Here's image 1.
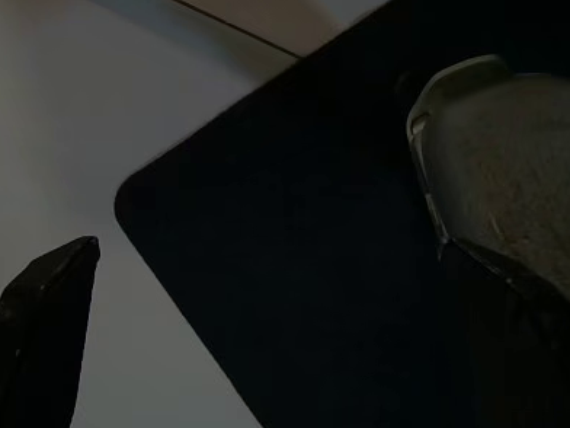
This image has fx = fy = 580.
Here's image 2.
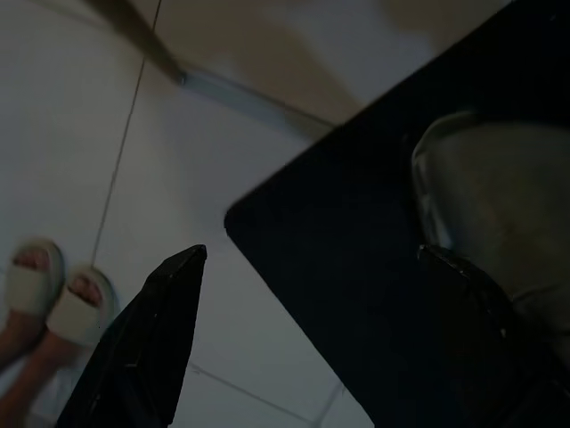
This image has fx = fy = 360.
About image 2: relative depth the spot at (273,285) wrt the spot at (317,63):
7.6 centimetres
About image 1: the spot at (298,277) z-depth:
54.6 centimetres
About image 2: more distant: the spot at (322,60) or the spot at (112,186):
The spot at (112,186)
